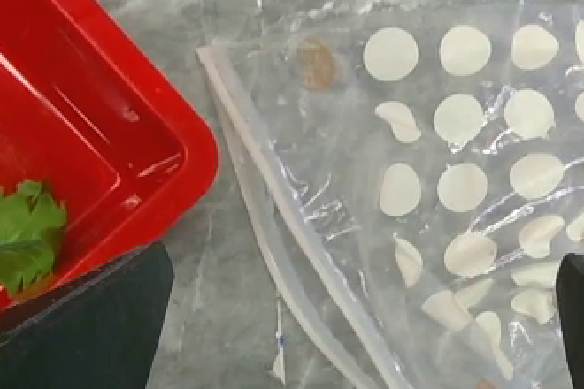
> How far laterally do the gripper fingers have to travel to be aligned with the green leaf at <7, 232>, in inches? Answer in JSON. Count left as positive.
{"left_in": 5.5}
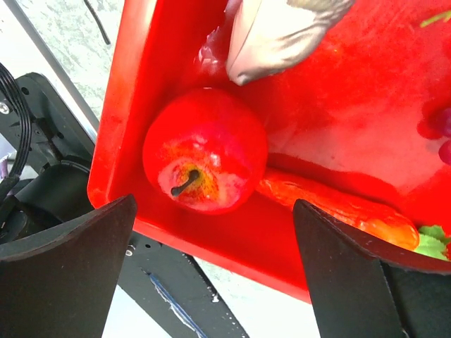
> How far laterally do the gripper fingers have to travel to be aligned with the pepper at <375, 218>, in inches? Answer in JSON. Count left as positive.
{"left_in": -4.6}
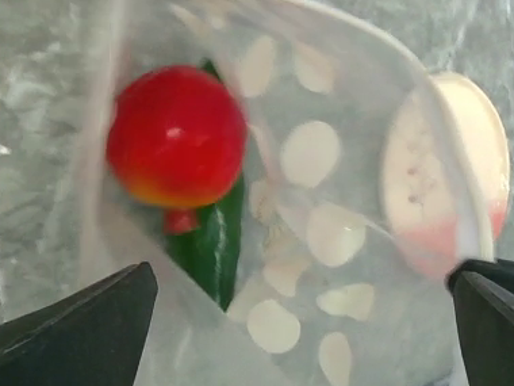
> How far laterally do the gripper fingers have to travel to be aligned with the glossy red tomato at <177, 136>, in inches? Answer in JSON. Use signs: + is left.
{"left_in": 2.9}
